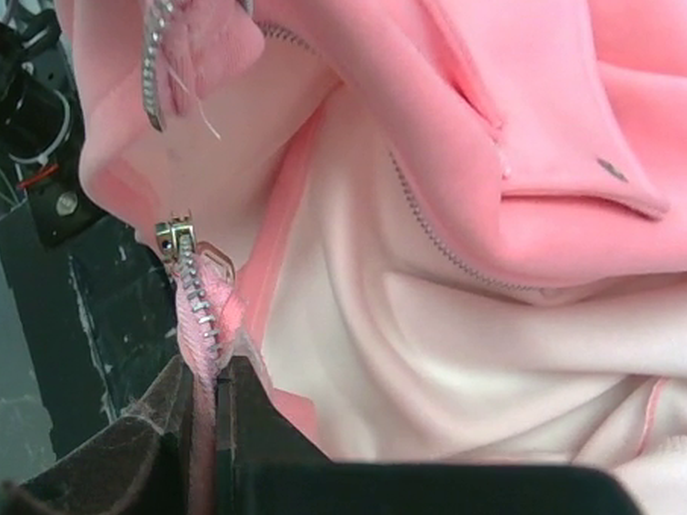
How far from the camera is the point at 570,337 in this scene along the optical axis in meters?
0.31

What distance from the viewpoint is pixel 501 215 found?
206mm

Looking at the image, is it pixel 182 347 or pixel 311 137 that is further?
pixel 311 137

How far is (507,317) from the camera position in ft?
1.09

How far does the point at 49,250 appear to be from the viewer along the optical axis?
48.3 cm

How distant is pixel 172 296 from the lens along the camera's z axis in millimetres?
439

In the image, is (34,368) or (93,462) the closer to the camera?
(93,462)

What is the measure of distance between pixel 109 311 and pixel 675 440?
0.34 metres

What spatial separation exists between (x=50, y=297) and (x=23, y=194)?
0.10 metres

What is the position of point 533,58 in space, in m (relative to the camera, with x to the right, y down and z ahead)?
(0.072, -0.077, 0.274)

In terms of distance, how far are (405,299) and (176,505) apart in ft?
0.93

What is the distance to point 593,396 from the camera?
0.32 metres

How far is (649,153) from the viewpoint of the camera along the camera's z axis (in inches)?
12.23

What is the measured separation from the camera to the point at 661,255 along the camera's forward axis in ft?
0.74

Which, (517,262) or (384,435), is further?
(384,435)

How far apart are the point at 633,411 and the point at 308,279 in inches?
6.84

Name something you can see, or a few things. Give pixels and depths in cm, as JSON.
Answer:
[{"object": "slider", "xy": [175, 240], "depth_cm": 13.4}]

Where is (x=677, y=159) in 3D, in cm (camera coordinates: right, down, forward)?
(13.9, -4.1, 30.4)
